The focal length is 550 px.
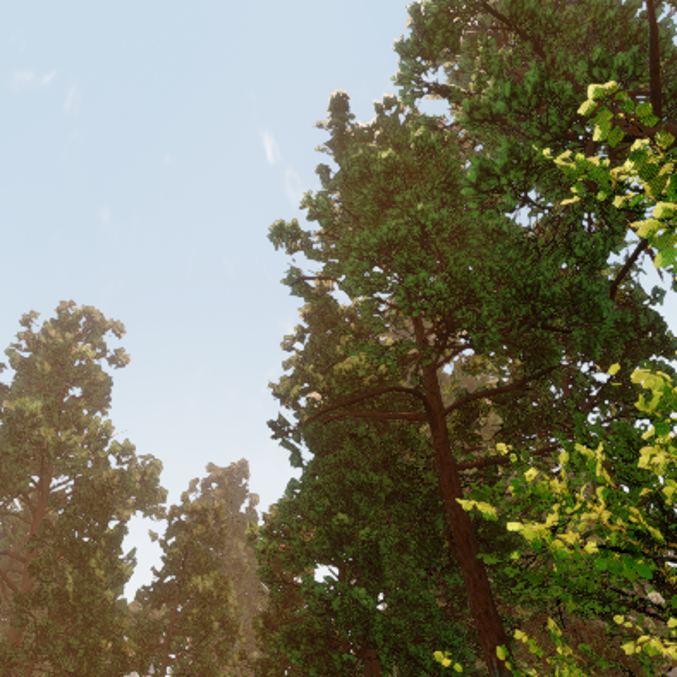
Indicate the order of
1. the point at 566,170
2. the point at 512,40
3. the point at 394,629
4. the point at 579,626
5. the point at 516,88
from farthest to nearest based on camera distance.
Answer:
1. the point at 579,626
2. the point at 512,40
3. the point at 394,629
4. the point at 516,88
5. the point at 566,170

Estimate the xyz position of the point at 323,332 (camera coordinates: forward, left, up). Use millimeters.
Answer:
(36961, 1169, 306)

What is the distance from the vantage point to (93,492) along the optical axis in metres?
38.2

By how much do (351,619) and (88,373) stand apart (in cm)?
4308

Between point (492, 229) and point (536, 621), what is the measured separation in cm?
2849

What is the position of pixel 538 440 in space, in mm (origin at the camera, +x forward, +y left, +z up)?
(33836, -11567, -6138)

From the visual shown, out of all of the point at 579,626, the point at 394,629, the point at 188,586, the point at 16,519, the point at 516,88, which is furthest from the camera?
the point at 16,519

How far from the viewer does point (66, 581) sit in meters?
31.2

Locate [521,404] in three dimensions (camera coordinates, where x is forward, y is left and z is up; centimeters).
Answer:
(2936, -917, -348)

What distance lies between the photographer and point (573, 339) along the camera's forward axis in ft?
91.6

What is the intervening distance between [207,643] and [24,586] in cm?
1533

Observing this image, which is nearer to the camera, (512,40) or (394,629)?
(394,629)

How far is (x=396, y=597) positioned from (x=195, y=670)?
21482 mm

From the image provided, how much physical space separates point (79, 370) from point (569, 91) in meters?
44.7

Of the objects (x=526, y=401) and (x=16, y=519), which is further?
(x=16, y=519)

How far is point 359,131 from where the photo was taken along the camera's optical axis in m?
34.0

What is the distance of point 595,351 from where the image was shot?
79.2ft

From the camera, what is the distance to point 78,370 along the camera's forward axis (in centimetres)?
4934

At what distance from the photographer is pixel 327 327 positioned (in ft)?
120

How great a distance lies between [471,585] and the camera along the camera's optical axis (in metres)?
18.8

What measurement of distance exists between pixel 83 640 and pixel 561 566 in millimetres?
35578

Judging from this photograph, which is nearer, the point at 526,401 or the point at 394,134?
the point at 526,401

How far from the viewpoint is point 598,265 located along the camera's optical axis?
20.8 m
